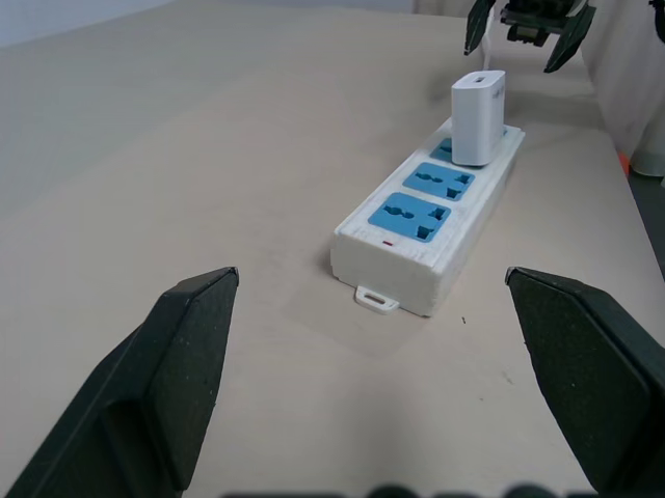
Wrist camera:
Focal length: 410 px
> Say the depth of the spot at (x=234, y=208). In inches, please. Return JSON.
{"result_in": 10.3}
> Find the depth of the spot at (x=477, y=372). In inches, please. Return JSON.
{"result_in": 6.8}
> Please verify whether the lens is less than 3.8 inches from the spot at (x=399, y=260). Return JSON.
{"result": false}
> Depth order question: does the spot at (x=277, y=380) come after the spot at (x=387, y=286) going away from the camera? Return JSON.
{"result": false}
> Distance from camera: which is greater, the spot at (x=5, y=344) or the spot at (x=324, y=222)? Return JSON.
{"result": "spot at (x=324, y=222)"}
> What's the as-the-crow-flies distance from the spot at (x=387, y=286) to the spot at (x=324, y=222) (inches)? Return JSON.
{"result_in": 2.8}
